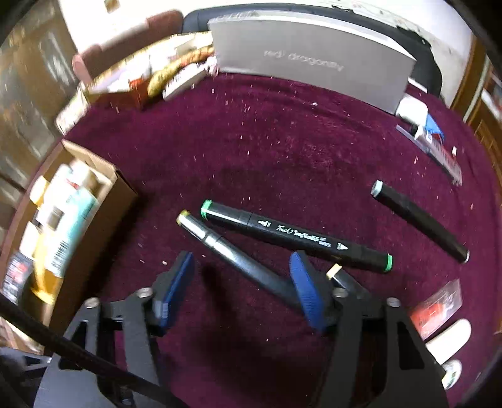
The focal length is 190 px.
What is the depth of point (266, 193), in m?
0.153
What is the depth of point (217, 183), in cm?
16.3
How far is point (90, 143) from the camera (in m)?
0.231
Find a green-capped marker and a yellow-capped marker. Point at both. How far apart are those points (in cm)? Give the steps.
Green-capped marker: pixel (295, 240), depth ≈ 12.1 cm
Yellow-capped marker: pixel (219, 245), depth ≈ 12.5 cm
Gap across the image ≈ 4.9 cm
Depth gap = 12.5 − 12.1 = 0.4 cm
Straight-line distance = √(gap across the image² + depth gap²) = √(4.9² + 0.4²) = 4.9 cm
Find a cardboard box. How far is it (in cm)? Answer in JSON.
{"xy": [104, 219], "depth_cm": 13.3}
